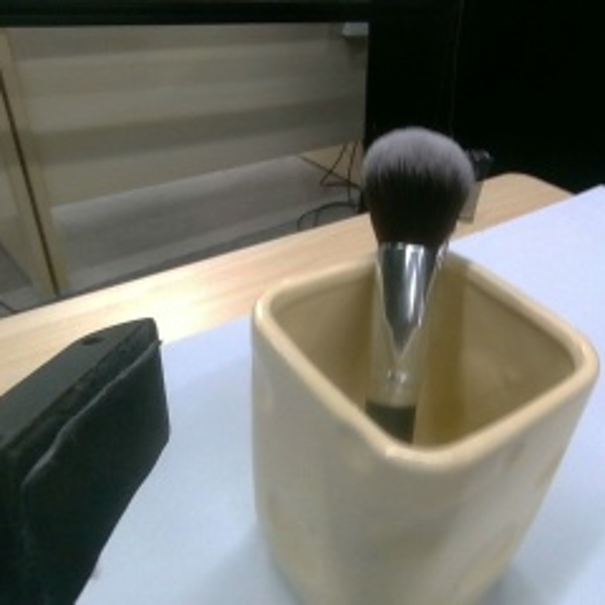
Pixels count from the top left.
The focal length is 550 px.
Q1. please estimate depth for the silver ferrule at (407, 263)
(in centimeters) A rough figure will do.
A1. 17

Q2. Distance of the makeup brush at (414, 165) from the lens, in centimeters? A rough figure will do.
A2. 17

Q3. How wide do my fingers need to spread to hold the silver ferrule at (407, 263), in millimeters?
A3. 16

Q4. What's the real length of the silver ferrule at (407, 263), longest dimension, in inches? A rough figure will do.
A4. 2

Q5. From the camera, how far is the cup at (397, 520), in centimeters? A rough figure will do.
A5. 13

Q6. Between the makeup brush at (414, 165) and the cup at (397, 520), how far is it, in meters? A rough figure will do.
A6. 0.10

